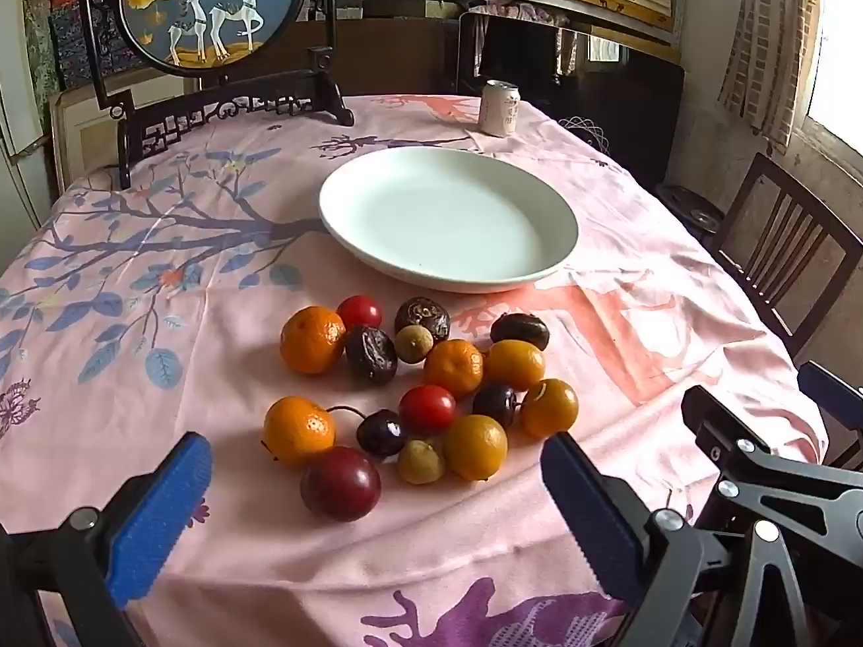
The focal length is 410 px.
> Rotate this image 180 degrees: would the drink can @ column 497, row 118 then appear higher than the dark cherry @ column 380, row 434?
No
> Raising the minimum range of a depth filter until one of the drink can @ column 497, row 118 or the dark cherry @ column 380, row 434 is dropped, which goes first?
The dark cherry
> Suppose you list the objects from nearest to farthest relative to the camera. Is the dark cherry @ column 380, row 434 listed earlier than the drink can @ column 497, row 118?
Yes
